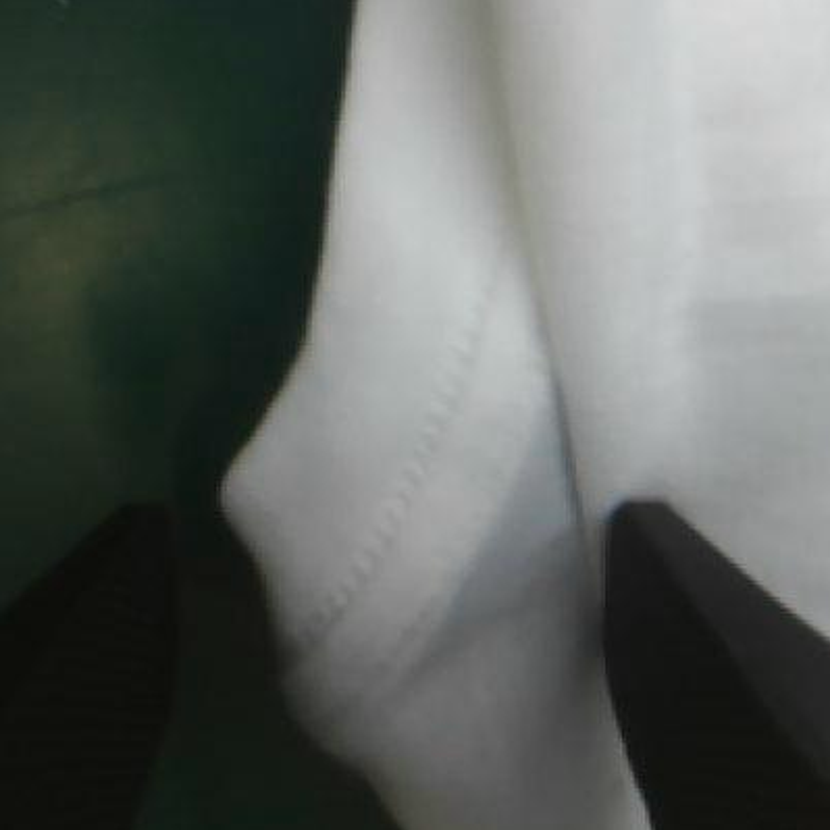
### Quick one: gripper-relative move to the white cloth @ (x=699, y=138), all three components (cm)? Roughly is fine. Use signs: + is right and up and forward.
3, 5, 0

